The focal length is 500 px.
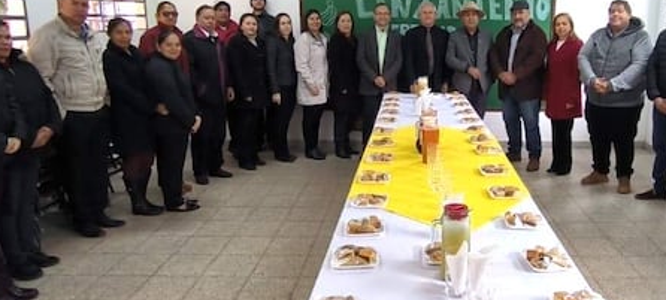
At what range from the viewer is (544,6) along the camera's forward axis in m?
5.09

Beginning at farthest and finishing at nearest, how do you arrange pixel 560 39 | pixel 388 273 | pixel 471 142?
pixel 560 39 > pixel 471 142 > pixel 388 273

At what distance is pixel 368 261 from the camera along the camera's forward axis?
1491 mm

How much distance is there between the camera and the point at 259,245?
11.0ft

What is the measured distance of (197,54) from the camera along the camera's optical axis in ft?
14.4

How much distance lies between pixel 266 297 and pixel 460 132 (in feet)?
4.76

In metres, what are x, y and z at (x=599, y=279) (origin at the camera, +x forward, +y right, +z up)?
(2.62, 1.48, -0.72)

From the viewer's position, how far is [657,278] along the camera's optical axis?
2586 millimetres

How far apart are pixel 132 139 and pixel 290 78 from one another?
1.84 metres

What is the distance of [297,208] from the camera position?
3.97 m

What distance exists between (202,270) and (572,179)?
3167 mm

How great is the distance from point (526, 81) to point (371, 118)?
5.39 feet

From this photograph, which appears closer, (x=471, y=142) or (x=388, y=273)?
(x=388, y=273)

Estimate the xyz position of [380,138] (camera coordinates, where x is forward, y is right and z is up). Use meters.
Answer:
(2.93, 0.29, 0.07)

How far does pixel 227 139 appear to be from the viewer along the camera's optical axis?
605cm

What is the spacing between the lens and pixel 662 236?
3.08m

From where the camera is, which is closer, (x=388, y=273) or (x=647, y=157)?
(x=388, y=273)

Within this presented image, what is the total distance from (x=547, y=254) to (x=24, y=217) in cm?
294

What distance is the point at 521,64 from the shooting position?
4.35 metres

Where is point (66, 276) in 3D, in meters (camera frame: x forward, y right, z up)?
(3.09, -1.44, -0.69)

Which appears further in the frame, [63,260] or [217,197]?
[217,197]

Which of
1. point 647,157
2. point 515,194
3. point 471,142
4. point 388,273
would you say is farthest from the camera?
point 647,157

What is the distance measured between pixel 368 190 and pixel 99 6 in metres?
3.67
